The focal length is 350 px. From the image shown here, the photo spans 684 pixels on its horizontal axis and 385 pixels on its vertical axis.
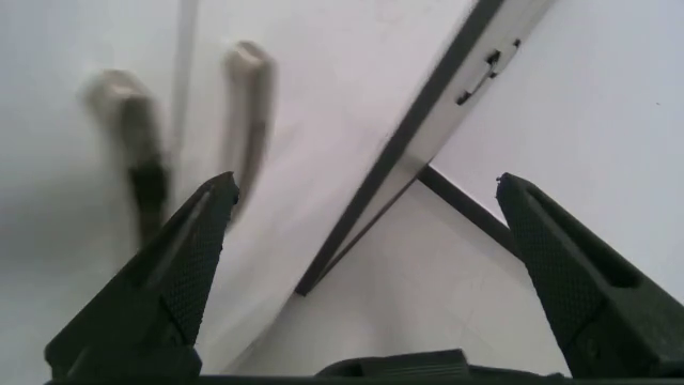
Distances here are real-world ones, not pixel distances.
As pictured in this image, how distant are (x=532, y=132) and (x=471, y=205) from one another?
0.987 feet

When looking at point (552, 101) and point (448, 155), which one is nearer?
point (552, 101)

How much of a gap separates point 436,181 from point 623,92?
52.7cm

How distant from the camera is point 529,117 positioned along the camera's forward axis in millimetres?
932

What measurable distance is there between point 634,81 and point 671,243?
458 mm

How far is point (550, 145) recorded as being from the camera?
0.943 m

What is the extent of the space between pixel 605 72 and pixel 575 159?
0.746ft

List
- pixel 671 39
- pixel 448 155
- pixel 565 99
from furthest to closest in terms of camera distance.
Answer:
pixel 448 155 → pixel 565 99 → pixel 671 39

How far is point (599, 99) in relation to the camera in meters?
0.840

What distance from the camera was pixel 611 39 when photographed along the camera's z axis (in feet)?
2.510

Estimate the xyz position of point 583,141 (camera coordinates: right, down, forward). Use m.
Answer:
(0.636, -0.141, 0.898)

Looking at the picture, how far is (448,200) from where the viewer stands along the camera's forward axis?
1167 millimetres

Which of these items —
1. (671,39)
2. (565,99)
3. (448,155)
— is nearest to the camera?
(671,39)

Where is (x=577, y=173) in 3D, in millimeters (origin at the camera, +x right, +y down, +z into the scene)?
(652, -60, 942)

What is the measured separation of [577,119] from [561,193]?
0.219m

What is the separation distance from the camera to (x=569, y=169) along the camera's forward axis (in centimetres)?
94.9

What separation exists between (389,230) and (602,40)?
67.6 centimetres

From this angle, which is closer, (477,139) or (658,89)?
(658,89)

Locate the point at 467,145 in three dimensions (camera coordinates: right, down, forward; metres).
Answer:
(0.386, -0.150, 1.047)

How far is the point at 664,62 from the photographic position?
29.37 inches

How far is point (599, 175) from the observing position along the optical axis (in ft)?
2.999

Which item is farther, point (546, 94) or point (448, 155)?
point (448, 155)

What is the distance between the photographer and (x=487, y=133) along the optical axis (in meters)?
0.999
